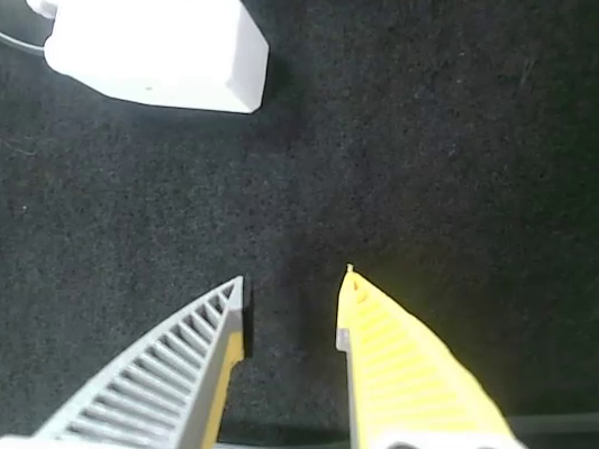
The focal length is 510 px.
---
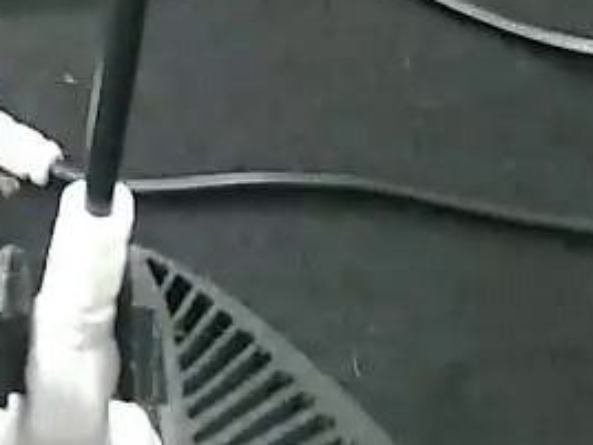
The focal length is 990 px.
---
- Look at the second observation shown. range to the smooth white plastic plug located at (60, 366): 12 cm.
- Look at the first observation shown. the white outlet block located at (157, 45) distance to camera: 15 cm.
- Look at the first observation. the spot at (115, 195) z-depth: 19 cm.
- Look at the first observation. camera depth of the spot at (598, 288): 15 cm.
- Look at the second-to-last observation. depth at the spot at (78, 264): 20 cm.
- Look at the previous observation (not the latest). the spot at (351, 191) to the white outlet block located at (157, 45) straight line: 8 cm.
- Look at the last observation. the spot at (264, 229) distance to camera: 18 cm.
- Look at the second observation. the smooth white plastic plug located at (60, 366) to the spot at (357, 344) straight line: 6 cm.
